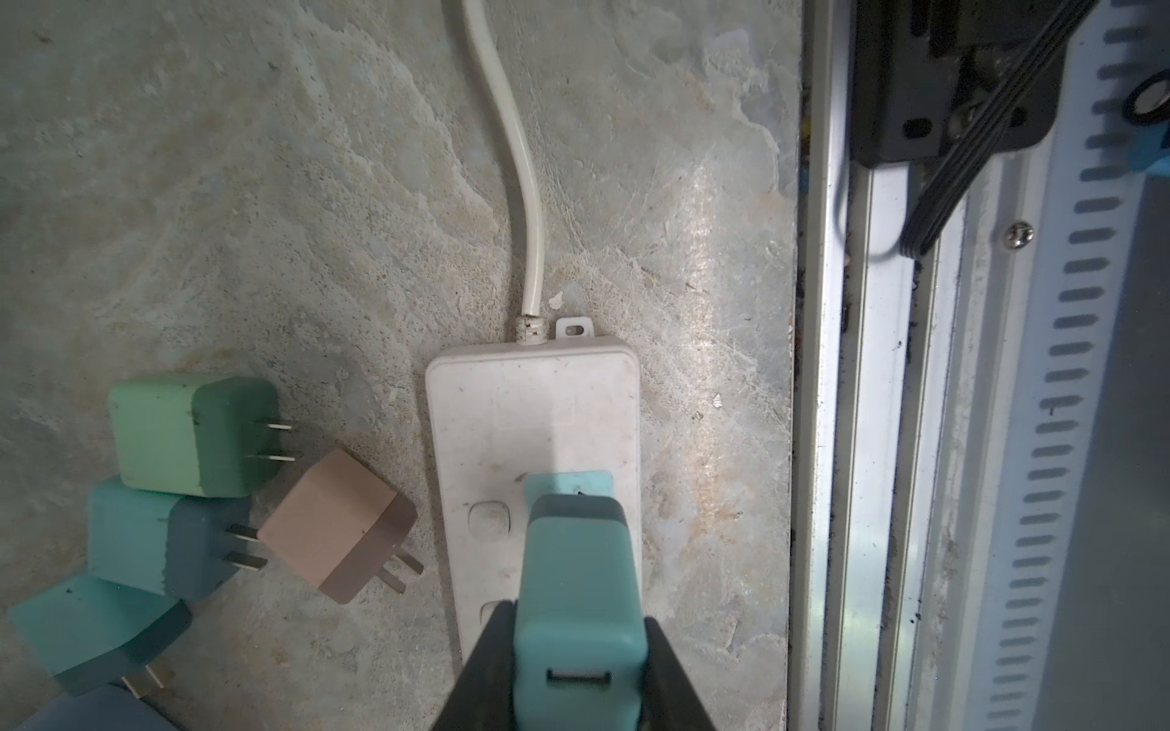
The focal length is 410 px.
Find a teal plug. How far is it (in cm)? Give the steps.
Pixel: (168, 544)
Endpoints: (167, 595), (183, 495)
Size in the image = √((183 − 167)² + (595 − 495)²) = 101 px
True size ≈ 4.0 cm
Distance = focal length × true size / size in the image = 410 × 4.0 / 101 = 16.2 cm
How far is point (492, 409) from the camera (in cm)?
14.9
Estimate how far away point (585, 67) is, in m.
0.153
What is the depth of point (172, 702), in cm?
20.9
